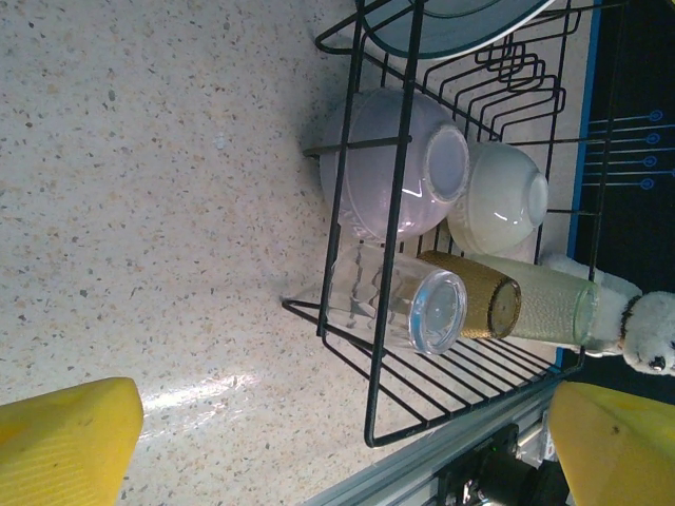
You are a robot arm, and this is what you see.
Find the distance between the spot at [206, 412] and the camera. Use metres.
0.271 meters
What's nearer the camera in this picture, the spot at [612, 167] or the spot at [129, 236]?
the spot at [129, 236]
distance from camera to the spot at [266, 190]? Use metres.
0.285 meters
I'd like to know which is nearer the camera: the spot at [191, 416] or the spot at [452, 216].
the spot at [191, 416]
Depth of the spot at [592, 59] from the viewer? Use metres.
0.717 meters
